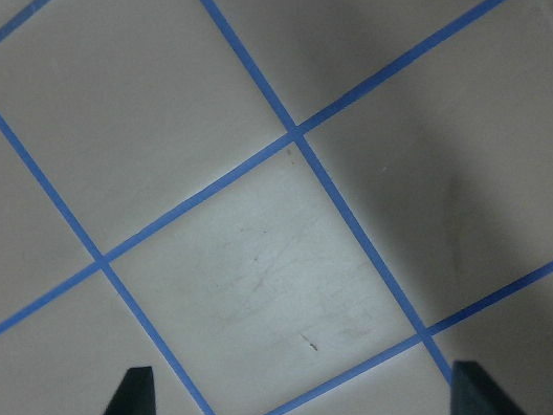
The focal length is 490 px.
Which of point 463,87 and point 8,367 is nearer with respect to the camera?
point 463,87

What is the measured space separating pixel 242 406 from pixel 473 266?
27.9 centimetres

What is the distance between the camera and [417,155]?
17.89 inches

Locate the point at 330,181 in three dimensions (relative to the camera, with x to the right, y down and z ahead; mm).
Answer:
(51, -25, 465)

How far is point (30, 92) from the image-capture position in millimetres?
466

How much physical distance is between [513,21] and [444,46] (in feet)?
0.199

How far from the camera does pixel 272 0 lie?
17.09 inches

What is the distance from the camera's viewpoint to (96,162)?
1.564ft

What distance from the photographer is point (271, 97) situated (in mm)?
452

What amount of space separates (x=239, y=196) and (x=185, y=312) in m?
0.137

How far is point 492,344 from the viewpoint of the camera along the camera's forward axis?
19.21 inches

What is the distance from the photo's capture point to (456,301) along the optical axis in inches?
18.95

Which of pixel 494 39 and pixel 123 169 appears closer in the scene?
pixel 494 39

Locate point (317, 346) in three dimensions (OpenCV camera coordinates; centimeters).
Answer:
(4.2, 14.2, 50.1)

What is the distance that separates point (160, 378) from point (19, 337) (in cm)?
16.2

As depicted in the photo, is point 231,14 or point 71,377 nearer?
point 231,14

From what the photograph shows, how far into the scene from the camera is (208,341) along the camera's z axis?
50.9 centimetres

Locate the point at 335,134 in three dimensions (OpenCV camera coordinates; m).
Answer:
(0.055, -0.068, 0.455)

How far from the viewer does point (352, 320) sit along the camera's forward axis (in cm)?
49.3

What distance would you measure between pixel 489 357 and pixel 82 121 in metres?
0.466

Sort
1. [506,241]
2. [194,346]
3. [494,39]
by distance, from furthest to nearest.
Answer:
[194,346], [506,241], [494,39]

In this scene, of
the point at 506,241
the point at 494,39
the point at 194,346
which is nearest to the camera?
the point at 494,39

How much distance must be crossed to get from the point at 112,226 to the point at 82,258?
49 millimetres
